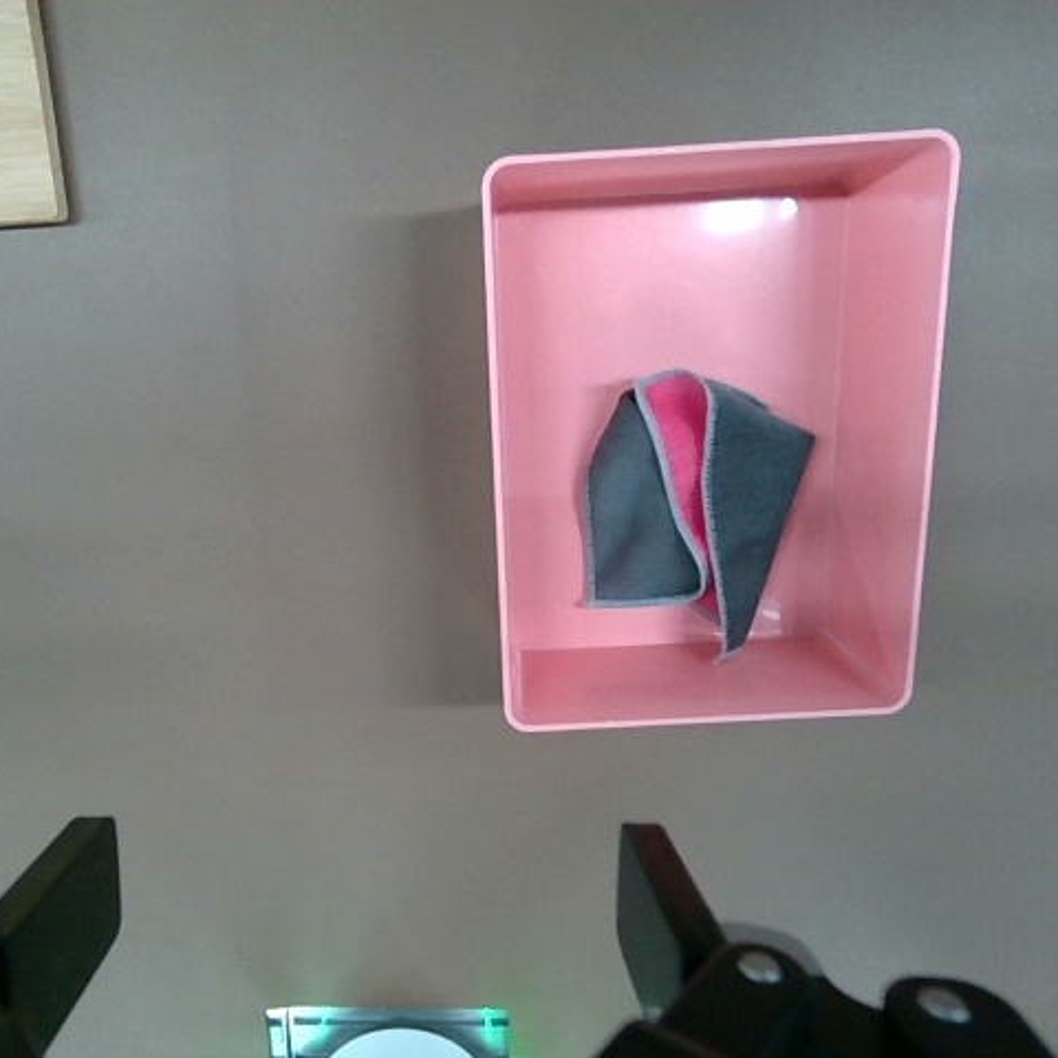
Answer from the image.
I'd like to know the width of the small soft cloth. Answer in cm.
13.3cm
Estimate depth: the pink fabric. Answer in cm.
53.3cm
If you measured straight from the small soft cloth at <695, 474> to the pink fabric at <679, 402> with a ruler, what would you get, in cm?
4.7cm
